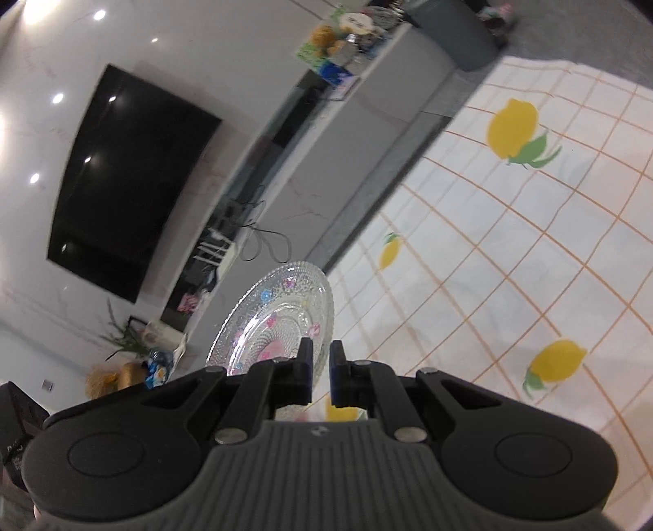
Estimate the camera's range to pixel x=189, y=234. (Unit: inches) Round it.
62
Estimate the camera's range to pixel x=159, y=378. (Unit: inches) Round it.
73
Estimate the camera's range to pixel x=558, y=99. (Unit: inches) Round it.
8
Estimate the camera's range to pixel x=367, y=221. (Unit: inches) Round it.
47
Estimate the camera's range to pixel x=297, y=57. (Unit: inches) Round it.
46
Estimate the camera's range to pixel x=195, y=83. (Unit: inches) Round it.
45
